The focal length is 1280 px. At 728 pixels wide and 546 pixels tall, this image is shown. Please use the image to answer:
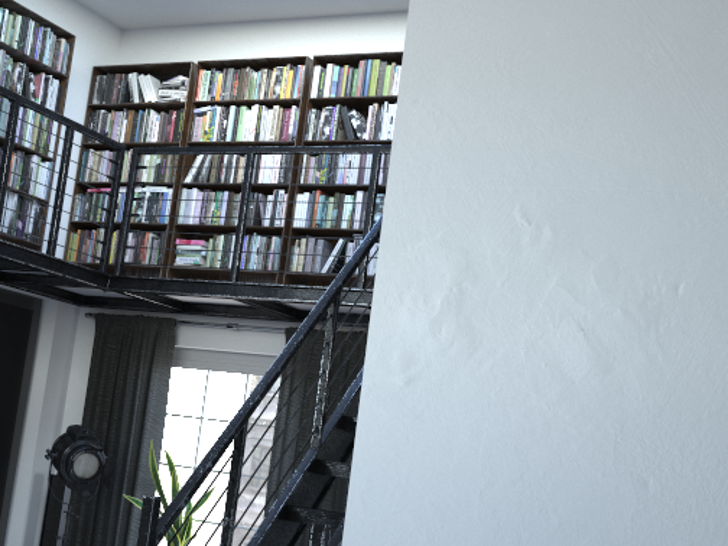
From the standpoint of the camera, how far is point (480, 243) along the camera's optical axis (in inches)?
116

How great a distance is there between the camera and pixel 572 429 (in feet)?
9.09

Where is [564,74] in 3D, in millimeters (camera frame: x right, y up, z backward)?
(446, 445, -2937)

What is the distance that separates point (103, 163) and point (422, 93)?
623cm

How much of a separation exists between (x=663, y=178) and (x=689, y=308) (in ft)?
0.94

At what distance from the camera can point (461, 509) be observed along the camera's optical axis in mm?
2838

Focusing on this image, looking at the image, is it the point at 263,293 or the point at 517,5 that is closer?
the point at 517,5

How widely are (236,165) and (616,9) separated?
5.76 m

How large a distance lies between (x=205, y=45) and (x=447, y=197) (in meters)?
6.42

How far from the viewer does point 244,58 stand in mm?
8953

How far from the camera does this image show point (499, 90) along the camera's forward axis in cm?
300

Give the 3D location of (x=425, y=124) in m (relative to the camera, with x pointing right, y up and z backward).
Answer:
(0.14, 0.35, -3.06)

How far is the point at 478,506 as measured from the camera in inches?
111

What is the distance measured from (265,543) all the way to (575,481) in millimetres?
1832

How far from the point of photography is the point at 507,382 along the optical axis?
285 centimetres

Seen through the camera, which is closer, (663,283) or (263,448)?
(663,283)

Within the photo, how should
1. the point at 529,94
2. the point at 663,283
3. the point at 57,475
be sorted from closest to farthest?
the point at 663,283, the point at 529,94, the point at 57,475

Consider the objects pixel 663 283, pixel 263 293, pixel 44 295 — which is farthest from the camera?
pixel 44 295

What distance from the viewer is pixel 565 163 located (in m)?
2.89

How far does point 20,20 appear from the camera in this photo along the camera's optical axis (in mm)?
8060

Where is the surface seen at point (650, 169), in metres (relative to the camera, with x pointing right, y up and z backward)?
(0.61, 0.22, -2.81)

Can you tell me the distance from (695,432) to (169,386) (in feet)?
21.4
